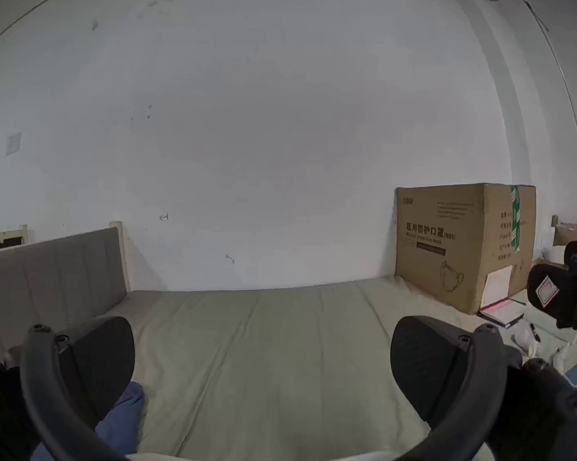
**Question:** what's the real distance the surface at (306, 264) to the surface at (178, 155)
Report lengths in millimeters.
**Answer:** approximately 858 millimeters

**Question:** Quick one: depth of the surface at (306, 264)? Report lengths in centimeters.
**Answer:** approximately 119 centimeters

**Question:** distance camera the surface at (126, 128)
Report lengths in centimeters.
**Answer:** approximately 95 centimeters

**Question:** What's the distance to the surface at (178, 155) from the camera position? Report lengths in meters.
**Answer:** approximately 1.03 meters

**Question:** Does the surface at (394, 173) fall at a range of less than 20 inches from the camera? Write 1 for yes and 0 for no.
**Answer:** 0

